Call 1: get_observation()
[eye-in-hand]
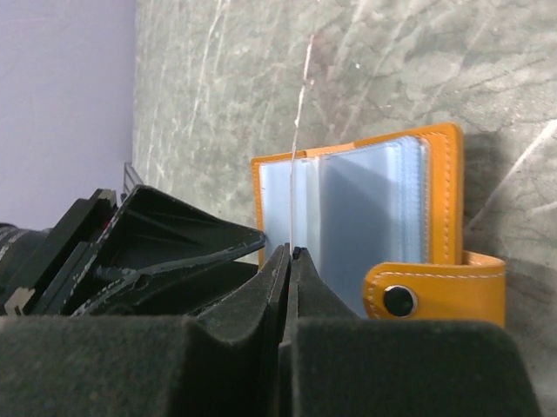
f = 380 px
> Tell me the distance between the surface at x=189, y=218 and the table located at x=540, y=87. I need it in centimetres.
18.4
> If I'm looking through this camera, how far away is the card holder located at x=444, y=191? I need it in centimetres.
11.7
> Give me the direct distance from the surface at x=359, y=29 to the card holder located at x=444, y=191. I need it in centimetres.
9.6
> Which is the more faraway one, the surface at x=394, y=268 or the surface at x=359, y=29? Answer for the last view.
surface at x=359, y=29
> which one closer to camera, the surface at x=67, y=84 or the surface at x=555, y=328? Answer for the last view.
surface at x=555, y=328
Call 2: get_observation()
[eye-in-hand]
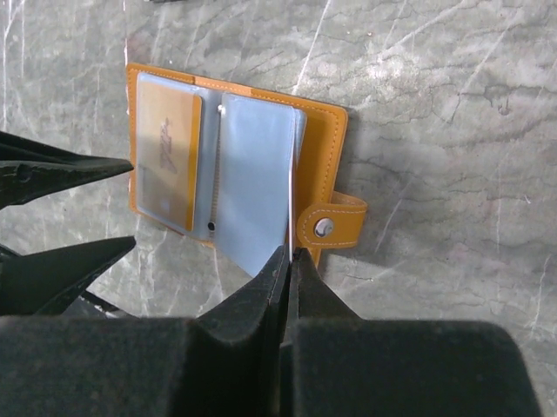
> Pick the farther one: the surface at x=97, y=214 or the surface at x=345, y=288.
surface at x=97, y=214
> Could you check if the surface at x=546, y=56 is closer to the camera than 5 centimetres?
no
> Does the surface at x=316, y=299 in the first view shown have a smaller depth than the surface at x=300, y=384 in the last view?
no
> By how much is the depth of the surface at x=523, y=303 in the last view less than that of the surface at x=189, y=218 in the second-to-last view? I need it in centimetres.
7.4
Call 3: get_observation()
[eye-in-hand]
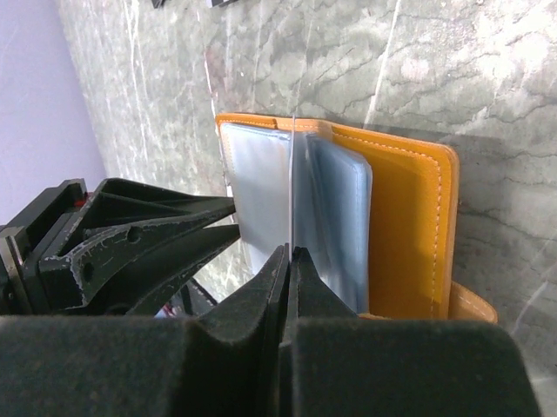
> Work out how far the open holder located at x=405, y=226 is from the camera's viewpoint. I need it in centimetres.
12.3
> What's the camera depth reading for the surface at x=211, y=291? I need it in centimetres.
37.1
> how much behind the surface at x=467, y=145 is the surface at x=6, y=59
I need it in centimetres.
49.4
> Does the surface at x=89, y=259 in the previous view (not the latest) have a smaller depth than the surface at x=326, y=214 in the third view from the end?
no
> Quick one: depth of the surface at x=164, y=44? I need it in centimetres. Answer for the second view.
23.8
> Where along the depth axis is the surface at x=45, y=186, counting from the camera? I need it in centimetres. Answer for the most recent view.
68.0
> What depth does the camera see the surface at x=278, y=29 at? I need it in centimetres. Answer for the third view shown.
16.3
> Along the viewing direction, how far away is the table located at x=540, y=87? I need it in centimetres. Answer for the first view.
10.6
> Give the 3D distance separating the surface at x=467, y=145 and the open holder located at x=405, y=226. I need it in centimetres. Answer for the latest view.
3.2
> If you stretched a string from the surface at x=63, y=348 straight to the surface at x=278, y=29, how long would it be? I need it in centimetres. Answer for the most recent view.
15.9
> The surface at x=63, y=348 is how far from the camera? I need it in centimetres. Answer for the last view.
3.3
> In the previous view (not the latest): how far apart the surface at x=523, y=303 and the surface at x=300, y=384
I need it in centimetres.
16.5
